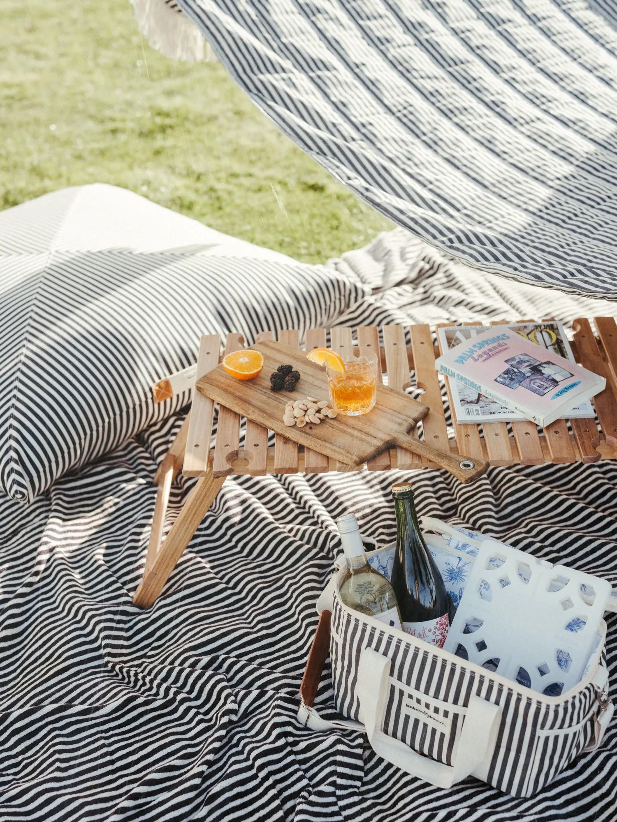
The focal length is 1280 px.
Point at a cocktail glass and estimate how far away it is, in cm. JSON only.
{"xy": [353, 384], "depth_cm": 188.5}
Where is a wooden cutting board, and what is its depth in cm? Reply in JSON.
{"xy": [330, 431], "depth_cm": 187.7}
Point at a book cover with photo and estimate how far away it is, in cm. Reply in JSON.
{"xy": [519, 375], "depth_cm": 194.9}
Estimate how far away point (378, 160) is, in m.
1.819
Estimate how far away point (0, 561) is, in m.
2.166
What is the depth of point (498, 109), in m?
2.028
